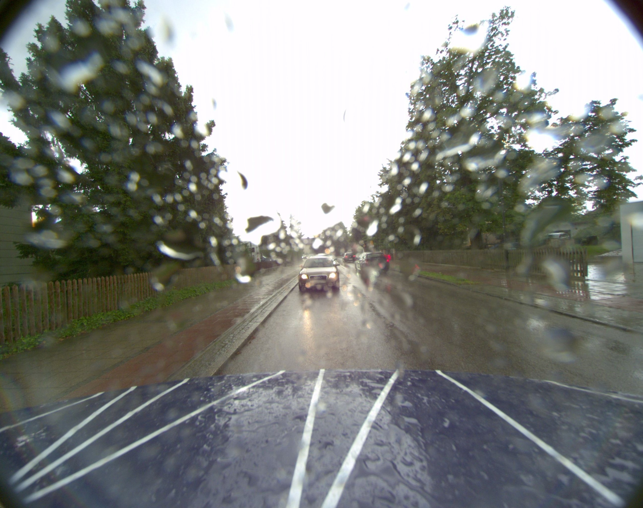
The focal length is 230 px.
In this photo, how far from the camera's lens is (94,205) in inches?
244

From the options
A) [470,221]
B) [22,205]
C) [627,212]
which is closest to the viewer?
[22,205]

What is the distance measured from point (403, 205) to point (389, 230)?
636 cm

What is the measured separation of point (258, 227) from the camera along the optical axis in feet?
127

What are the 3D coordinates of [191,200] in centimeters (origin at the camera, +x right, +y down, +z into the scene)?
(-464, -197, 796)

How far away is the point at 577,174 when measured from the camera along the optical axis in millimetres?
11871

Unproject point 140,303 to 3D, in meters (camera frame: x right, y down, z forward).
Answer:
(-5.11, 1.32, 6.33)

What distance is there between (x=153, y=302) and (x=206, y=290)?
107 inches

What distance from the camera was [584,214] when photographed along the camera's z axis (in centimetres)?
4766

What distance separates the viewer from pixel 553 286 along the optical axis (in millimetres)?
8490

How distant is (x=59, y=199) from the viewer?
249 inches

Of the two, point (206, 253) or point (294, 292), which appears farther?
point (206, 253)

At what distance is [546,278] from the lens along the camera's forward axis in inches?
347

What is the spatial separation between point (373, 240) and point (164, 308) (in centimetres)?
3997

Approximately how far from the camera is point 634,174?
42.9ft

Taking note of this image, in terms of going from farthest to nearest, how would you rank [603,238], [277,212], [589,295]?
[277,212] → [603,238] → [589,295]

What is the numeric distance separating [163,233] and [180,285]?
6.13ft

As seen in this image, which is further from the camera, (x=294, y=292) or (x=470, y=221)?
(x=470, y=221)

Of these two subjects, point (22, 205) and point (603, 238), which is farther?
point (603, 238)

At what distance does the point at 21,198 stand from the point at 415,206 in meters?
21.5

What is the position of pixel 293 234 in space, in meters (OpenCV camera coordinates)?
(-6.54, -4.85, 49.88)

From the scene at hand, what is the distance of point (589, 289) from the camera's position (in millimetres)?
7459

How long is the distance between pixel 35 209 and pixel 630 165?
26.4 metres
